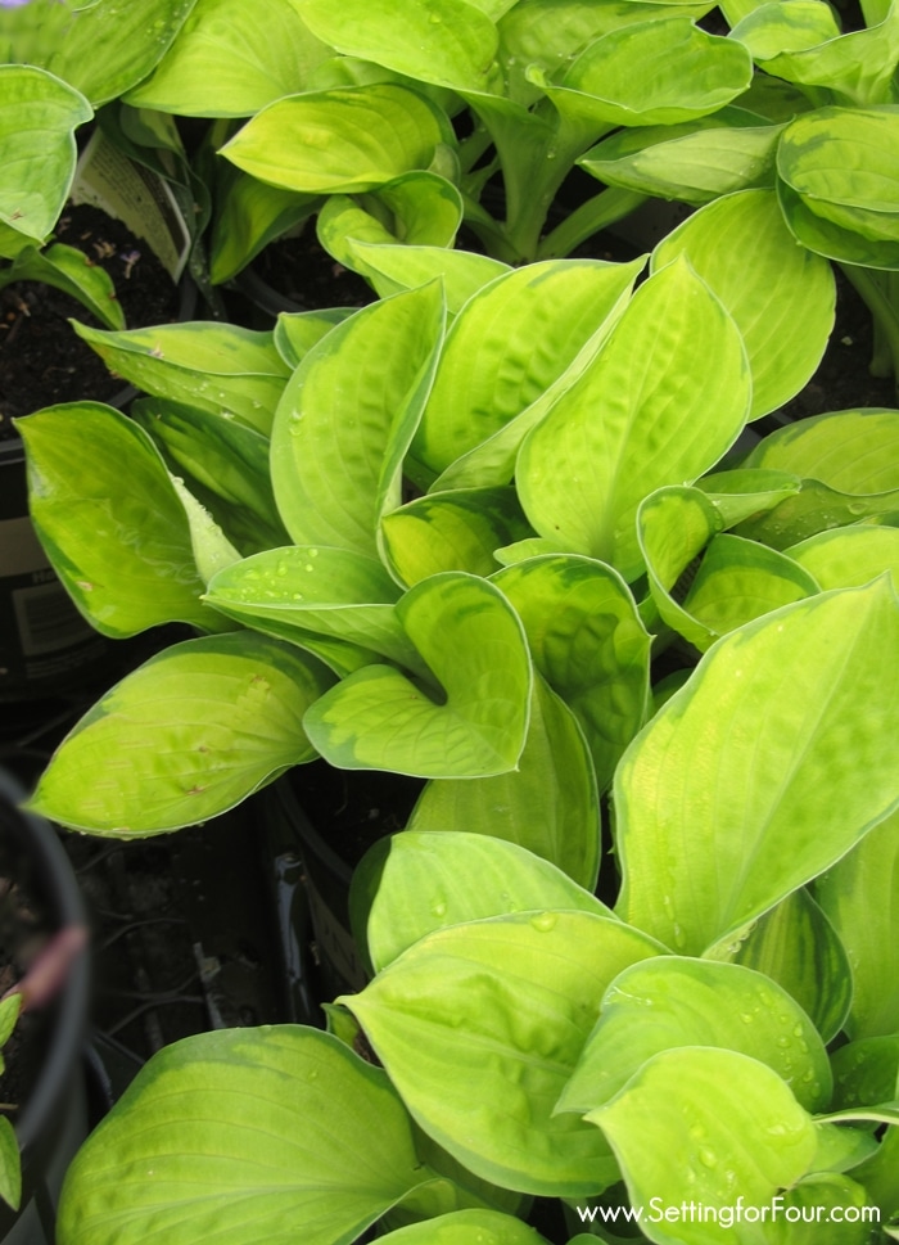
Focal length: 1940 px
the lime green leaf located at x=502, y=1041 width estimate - 3.5 inches
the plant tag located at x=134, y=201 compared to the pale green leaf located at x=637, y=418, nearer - The pale green leaf
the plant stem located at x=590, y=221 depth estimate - 38.7 inches
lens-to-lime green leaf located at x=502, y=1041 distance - 25.5 inches
